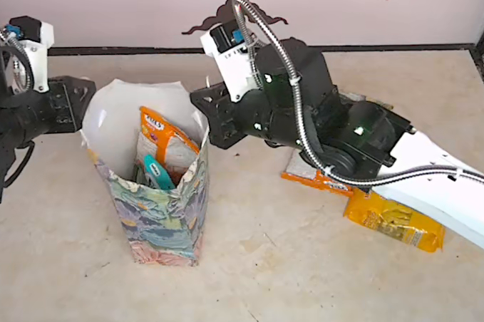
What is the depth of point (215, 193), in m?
1.00
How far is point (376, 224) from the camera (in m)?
0.92
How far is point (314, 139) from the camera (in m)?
0.54
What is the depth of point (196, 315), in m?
0.85
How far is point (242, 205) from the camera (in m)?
0.97
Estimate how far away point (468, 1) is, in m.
1.22
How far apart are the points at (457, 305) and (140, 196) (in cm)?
56.7
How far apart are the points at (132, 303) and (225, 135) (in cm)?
41.6
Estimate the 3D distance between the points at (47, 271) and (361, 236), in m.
0.56
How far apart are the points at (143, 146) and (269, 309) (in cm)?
34.5
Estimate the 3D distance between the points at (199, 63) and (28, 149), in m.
0.63
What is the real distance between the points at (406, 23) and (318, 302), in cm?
70.1
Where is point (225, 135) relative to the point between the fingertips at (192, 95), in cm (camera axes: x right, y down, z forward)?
4.4, 4.9, -8.5
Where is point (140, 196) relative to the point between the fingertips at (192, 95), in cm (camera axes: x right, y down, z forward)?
-7.2, 14.1, 0.4
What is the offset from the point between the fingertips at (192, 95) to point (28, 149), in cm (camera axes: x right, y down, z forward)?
-19.4, 6.7, -8.5
